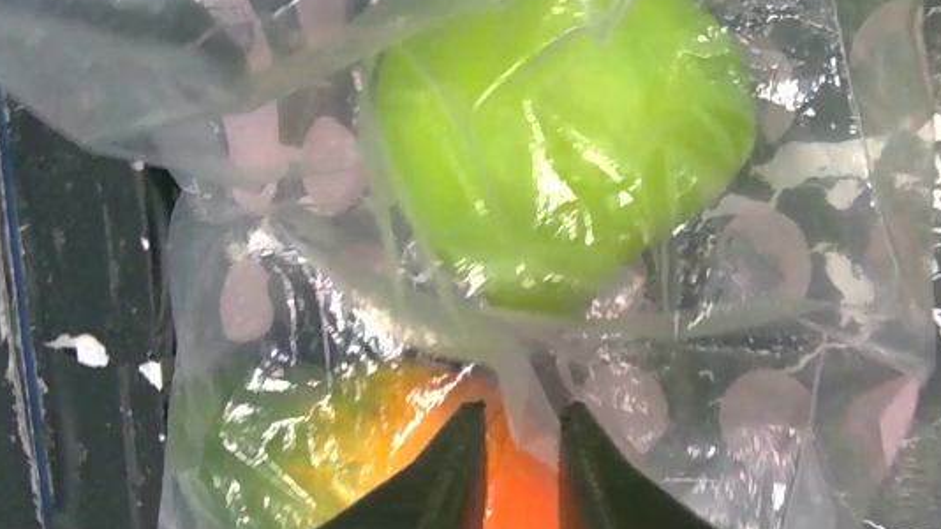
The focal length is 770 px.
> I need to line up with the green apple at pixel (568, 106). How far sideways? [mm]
right: 10 mm
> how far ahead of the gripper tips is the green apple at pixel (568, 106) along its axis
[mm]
46 mm
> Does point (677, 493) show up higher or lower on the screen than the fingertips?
lower
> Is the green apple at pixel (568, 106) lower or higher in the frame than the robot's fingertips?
higher
